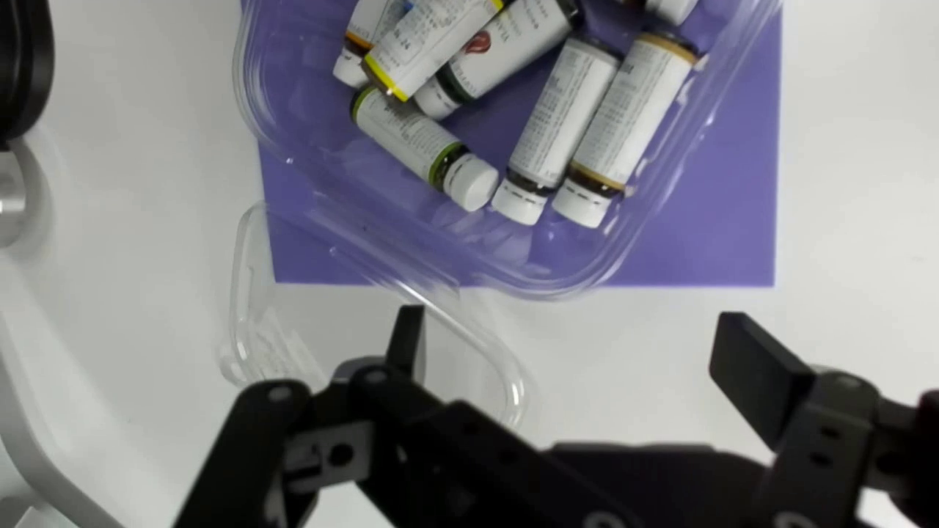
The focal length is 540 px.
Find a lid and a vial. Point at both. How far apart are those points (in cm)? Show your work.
Lid: pixel (519, 204), depth ≈ 23.4 cm
Vial: pixel (408, 134), depth ≈ 24.1 cm
Offset across the image ≈ 5.8 cm
Depth offset = 24.1 - 23.4 = 0.7 cm
Straight-line distance = √(offset across the image² + depth offset²) = √(5.8² + 0.7²) = 5.8 cm
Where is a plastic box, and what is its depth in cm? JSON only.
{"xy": [543, 261], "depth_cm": 25.8}
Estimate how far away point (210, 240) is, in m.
0.342
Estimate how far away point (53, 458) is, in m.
0.460
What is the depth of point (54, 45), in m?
0.368
